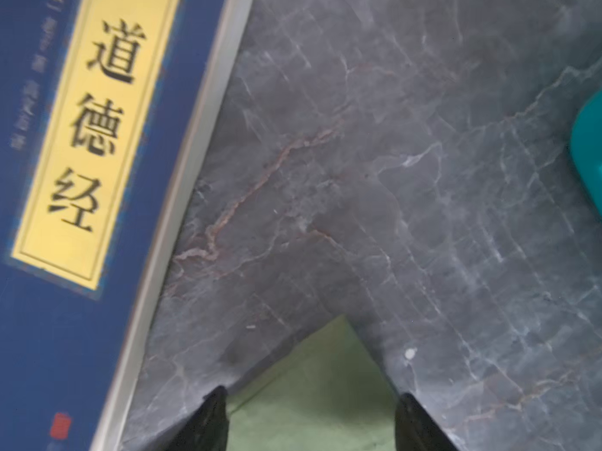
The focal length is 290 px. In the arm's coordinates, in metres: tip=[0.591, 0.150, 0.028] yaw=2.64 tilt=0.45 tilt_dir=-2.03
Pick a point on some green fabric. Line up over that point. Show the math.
Green fabric: at (312, 416)
Where the gripper would land: (311, 385)
Gap right in the image ~ 0.000 m
Gap up in the image ~ -0.011 m
Image right, in the arm's axes = (cos(yaw), sin(yaw)) = (cos(2.64), sin(2.64)) = (-0.877, 0.481)
Image up, in the arm's axes = (-sin(yaw), cos(yaw)) = (-0.481, -0.877)
Move = gap right * image right + gap up * image up = 0.000 * (-0.877, 0.481) + (-0.011) * (-0.481, -0.877) = (0.005, 0.010) m
Target = tip + move = (0.591, 0.150) + (0.005, 0.010) = (0.596, 0.160) m
Distance to move = sqrt(0.005**2 + 0.010**2) = 0.011 m
Lined up before the move (within 0.02 m)? 0.011 < 0.02, so yes
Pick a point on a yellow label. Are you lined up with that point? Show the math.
Yellow label: at (127, 9)
Where the gripper would land: (311, 385)
Gap right in the image ~ -0.055 m
Gap up in the image ~ 0.116 m
Image right, in the arm's axes = (cos(yaw), sin(yaw)) = (cos(2.64), sin(2.64)) = (-0.877, 0.481)
Image up, in the arm's axes = (-sin(yaw), cos(yaw)) = (-0.481, -0.877)
Move = gap right * image right + gap up * image up = -0.055 * (-0.877, 0.481) + 0.116 * (-0.481, -0.877) = (-0.008, -0.128) m
Target = tip + move = (0.591, 0.150) + (-0.008, -0.128) = (0.583, 0.022) m
Distance to move = sqrt((-0.008)**2 + (-0.128)**2) = 0.128 m
Lined up (within 0.02 m)? 0.128 >= 0.02, so no
